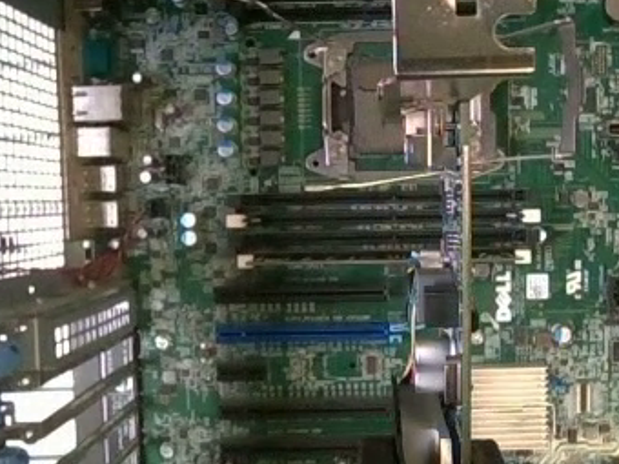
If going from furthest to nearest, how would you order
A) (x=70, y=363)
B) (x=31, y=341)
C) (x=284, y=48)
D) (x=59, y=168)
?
1. (x=284, y=48)
2. (x=59, y=168)
3. (x=70, y=363)
4. (x=31, y=341)

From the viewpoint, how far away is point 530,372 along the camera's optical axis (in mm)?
358

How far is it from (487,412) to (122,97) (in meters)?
0.240

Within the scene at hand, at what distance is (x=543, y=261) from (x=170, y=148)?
20.2 cm

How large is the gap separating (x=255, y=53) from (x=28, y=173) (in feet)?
0.417

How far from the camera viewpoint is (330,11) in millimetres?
365

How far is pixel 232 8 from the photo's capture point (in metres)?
0.367

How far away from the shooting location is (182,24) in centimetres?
37.7

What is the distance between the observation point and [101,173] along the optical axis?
36.7 centimetres

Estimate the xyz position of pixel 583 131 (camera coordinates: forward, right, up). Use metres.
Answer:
(0.357, 0.140, 0.051)

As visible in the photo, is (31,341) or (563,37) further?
(563,37)

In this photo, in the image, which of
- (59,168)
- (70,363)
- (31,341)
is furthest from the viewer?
(59,168)

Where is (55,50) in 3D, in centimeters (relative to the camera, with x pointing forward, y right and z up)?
(34.5, -11.7, 8.5)

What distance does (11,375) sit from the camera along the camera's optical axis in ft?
0.908

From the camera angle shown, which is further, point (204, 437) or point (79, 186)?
point (204, 437)

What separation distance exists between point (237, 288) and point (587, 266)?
0.595 ft

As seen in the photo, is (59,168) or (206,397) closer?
(59,168)

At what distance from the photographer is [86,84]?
365mm

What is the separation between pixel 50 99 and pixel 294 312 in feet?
0.508

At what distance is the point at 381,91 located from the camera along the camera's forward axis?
364 millimetres

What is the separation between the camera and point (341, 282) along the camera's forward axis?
0.373 meters

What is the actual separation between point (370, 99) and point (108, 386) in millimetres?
190

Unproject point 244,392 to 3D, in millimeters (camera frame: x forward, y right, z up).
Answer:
(382, -34, -85)
